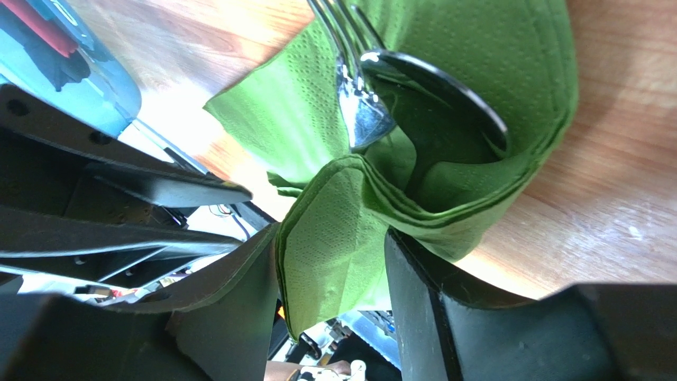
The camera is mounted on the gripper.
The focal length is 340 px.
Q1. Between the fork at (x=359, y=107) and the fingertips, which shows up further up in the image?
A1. the fork at (x=359, y=107)

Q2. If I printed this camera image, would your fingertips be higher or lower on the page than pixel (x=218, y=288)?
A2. higher

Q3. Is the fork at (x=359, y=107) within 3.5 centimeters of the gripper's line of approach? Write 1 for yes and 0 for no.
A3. 0

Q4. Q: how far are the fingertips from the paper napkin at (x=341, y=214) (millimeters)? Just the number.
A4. 16

